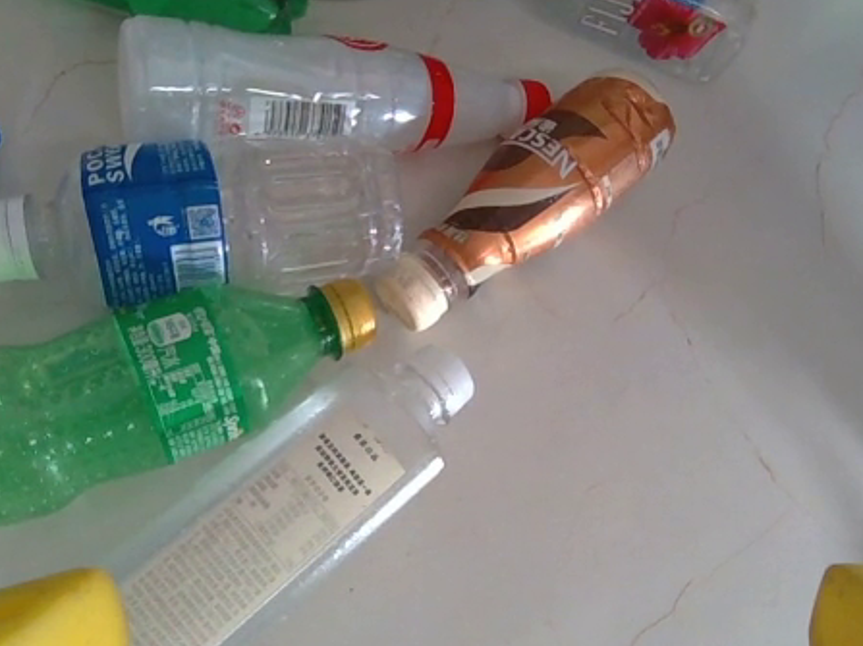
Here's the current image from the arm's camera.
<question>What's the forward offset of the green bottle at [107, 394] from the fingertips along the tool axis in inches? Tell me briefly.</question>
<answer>That'd be 5.8 in.</answer>
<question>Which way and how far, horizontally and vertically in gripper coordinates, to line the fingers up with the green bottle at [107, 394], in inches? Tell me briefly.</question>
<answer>Go 4.7 in to the left and 2.3 in down.</answer>
